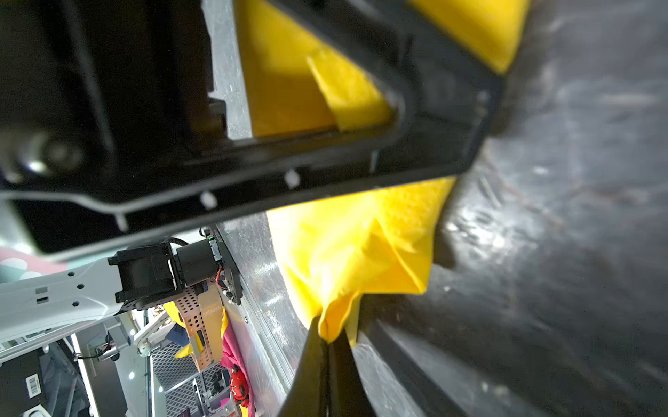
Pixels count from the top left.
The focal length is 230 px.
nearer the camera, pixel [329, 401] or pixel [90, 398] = pixel [329, 401]
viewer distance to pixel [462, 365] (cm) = 6.1
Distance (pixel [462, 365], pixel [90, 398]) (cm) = 106.2
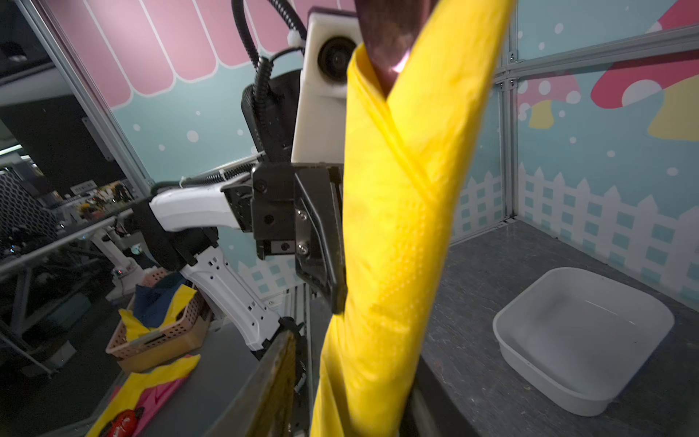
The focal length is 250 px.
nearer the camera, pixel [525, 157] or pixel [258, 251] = pixel [258, 251]
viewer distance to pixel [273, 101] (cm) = 20.4
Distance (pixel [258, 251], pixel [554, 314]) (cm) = 60.3
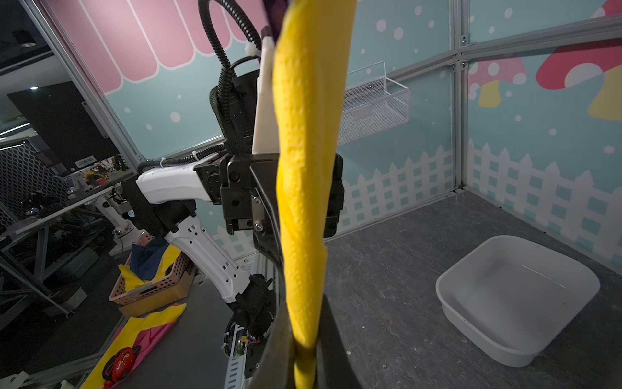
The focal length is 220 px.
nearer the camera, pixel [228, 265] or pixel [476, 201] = pixel [228, 265]
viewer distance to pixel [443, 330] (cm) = 44.0
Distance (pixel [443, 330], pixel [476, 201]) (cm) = 44.4
